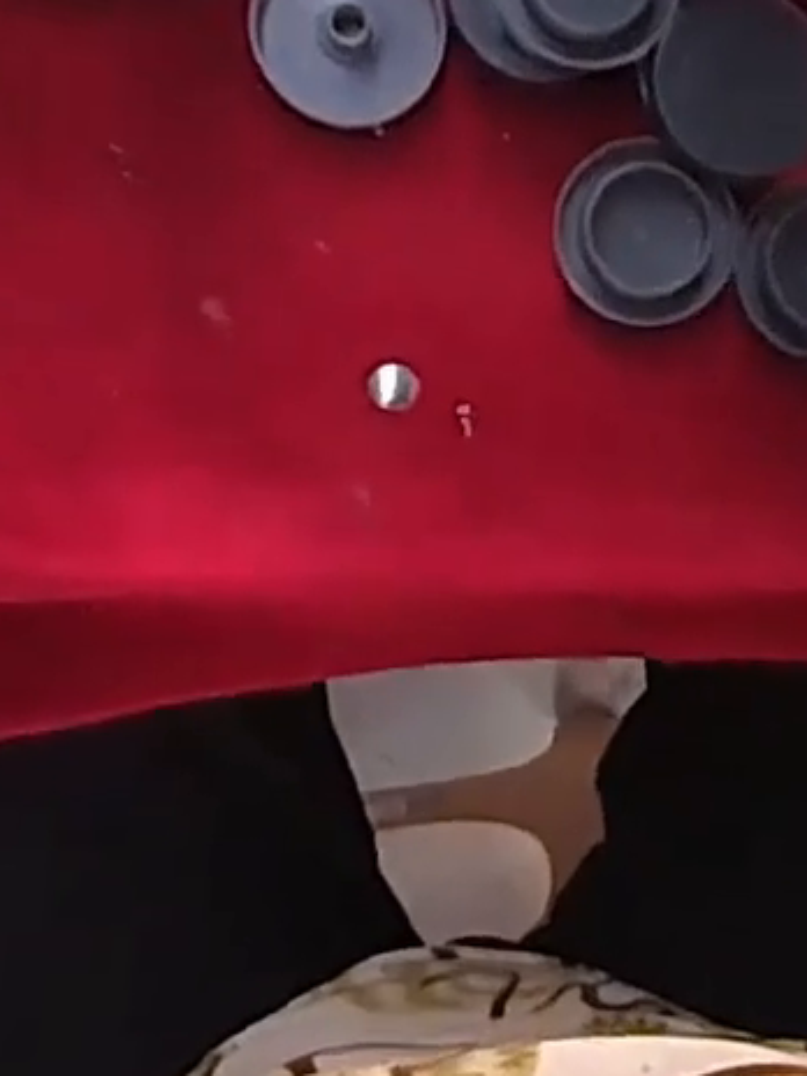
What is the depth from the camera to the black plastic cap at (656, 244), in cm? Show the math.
Edges: (644, 136), (644, 327)
Physical size across the line of sight ≈ 3.6 cm
Apparent size = 327 − 136 = 191 px
Focal length ≈ 1390 px
Distance = focal length × physical size ÷ apparent size = 1390 × 3.6 ÷ 191 = 26.2 cm
